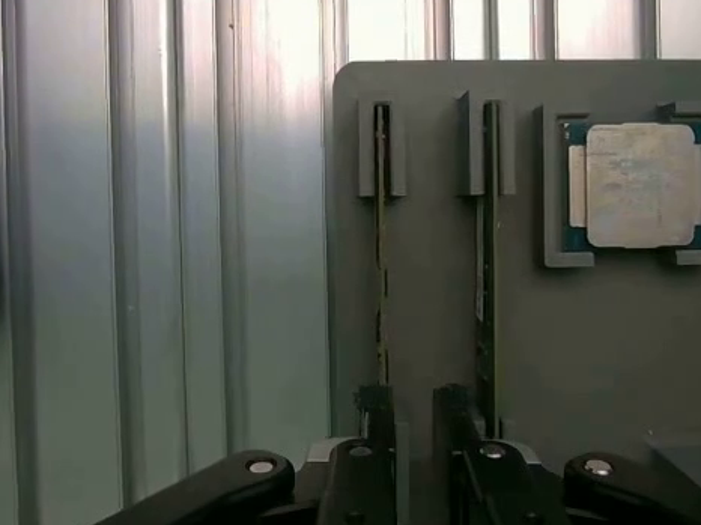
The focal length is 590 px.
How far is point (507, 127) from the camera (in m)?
0.195
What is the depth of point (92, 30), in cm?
22.0
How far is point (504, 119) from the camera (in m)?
0.194
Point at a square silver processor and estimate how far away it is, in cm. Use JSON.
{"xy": [641, 181], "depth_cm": 20.5}
